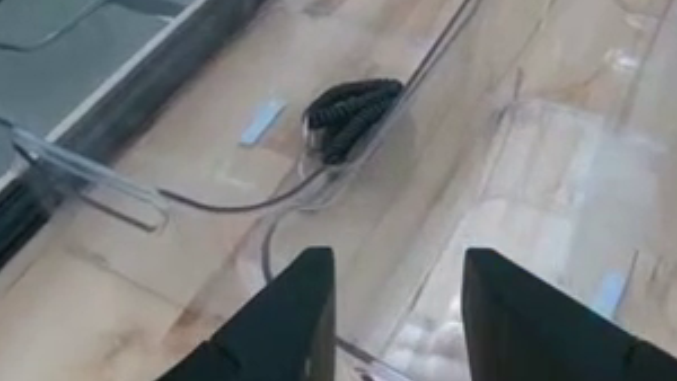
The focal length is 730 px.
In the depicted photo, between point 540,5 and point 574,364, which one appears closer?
point 574,364

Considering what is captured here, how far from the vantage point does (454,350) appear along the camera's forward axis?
322 millimetres

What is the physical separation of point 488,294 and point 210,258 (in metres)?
0.28

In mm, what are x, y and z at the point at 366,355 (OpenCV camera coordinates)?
(12, 70, 314)

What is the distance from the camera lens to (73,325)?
1.104 feet

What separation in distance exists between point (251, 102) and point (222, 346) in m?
0.36

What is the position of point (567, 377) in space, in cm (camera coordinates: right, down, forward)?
(2.2, 1.8, 7.0)

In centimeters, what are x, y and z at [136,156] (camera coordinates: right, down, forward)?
(-11.2, -1.9, 40.5)

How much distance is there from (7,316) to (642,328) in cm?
28.9

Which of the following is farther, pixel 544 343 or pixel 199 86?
pixel 199 86

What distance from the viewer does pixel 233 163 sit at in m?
0.40

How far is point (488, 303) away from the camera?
9.3cm

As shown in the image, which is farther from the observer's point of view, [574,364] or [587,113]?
[587,113]

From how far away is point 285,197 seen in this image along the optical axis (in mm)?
379

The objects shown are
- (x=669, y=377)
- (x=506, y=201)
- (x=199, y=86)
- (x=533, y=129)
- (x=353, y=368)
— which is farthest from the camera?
(x=199, y=86)

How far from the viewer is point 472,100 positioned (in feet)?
1.40

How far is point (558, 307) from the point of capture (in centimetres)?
8.4

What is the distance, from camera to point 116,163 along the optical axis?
0.40 m

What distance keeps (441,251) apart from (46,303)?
189 mm

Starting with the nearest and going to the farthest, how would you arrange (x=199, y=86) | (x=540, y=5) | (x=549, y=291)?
(x=549, y=291), (x=199, y=86), (x=540, y=5)

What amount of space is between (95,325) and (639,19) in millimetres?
376

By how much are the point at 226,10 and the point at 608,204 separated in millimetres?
266

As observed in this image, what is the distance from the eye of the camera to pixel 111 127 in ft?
1.35
